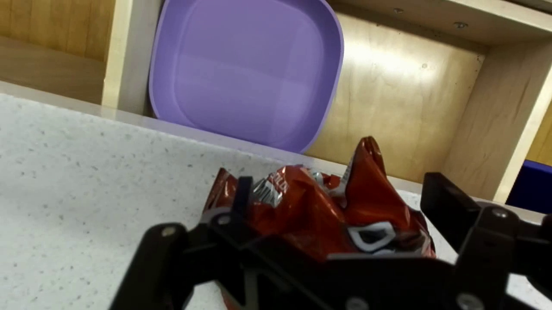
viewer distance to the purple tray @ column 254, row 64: 33.9cm.
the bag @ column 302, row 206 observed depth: 15.9cm.
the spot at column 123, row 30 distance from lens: 25.2cm.
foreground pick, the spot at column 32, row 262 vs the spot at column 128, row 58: The spot at column 32, row 262.
